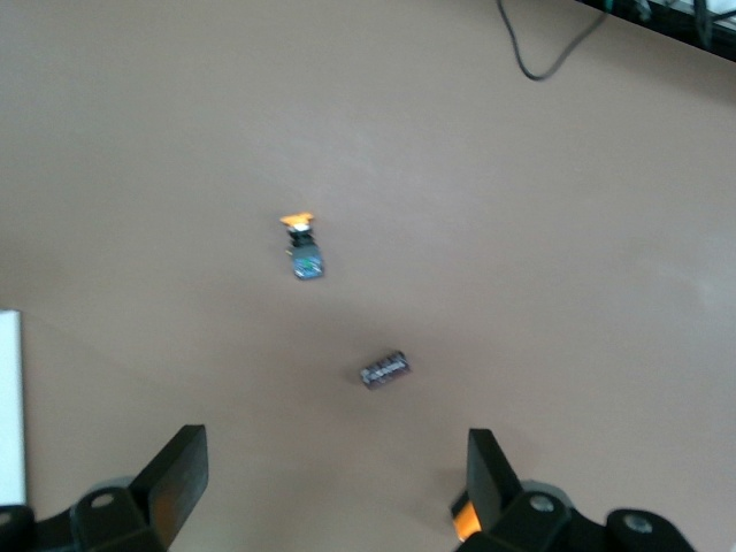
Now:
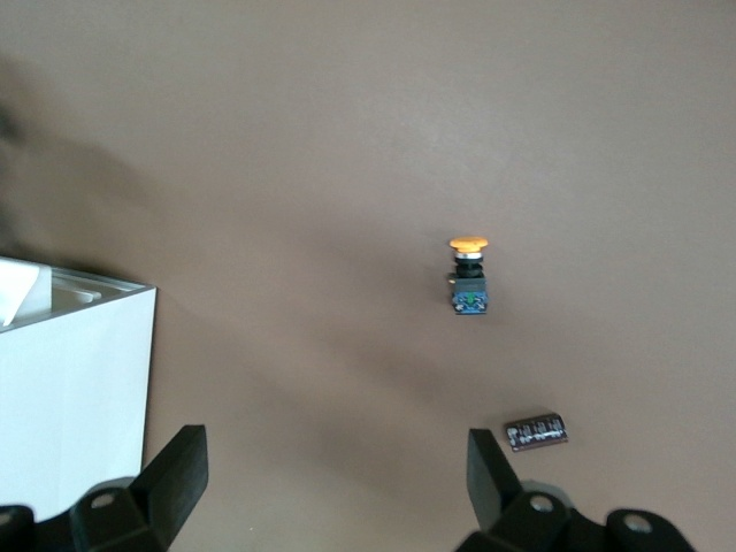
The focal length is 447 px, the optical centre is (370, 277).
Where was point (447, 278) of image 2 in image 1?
[286, 251]
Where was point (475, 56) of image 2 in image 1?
[276, 69]
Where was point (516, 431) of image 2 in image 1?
[368, 371]
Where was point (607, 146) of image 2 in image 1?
[391, 127]
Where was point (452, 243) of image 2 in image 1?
[282, 219]
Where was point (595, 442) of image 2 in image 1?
[435, 367]
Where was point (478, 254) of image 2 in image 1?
[307, 226]
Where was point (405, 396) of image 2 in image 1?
[272, 362]
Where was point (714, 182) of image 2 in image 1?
[472, 144]
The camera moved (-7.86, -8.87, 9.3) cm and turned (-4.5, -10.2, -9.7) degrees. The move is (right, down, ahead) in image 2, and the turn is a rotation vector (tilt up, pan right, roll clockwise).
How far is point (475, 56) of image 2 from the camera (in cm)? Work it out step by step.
Match in image 1: (276, 69)
Lens distortion: small
Without the rotation = (276, 69) rotated by (4.5, 10.2, 9.7) degrees = (394, 21)
Parallax in x = 394 - 475 = -81 px
Pixels from centre = 394 - 370 = 24 px
Depth = (focal length * move right - pixels from centre * move ahead) / parallax = (447 * (-7.86) - 24 * 9.3) / (-81) = (-3513.42 - 223.2) / (-81) = -3736.62 / (-81) = 46.1 cm
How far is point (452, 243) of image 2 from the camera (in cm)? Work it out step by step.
Match in image 1: (282, 219)
Lens distortion: small
Without the rotation = (282, 219) rotated by (4.5, 10.2, 9.7) degrees = (376, 177)
Parallax in x = 376 - 452 = -76 px
Pixels from centre = 376 - 370 = 6 px
Depth = (focal length * move right - pixels from centre * move ahead) / parallax = (447 * (-7.86) - 6 * 9.3) / (-76) = (-3513.42 - 55.8) / (-76) = -3569.22 / (-76) = 47.0 cm
